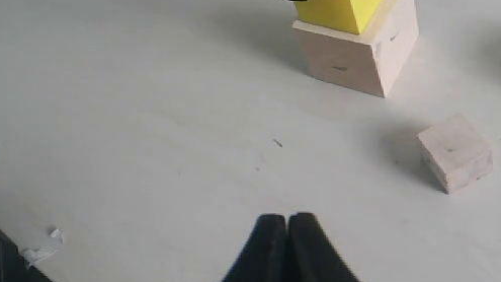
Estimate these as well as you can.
Q1. Distance of the small cube near (456, 152) from the gripper fingertips in centimeters? Format: JSON
A1. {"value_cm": 29.0}

